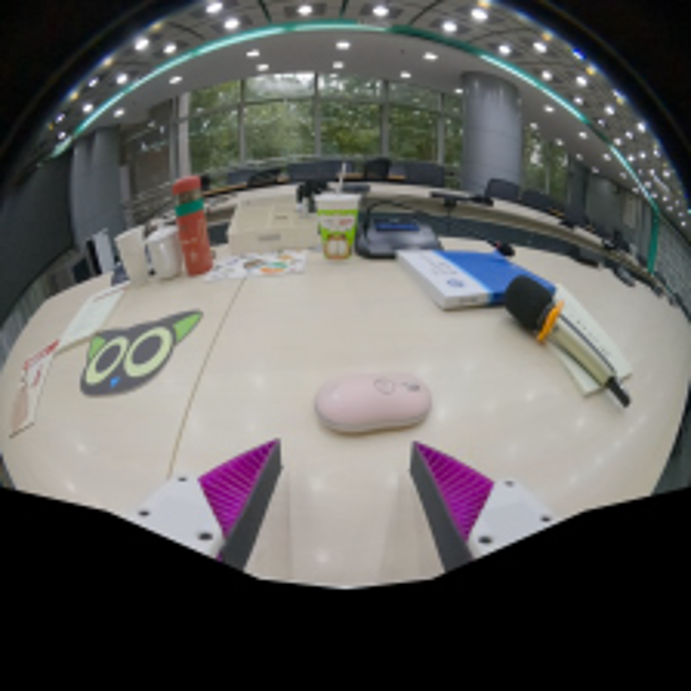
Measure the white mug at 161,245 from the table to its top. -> 0.111 m
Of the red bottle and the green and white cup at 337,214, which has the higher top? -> the red bottle
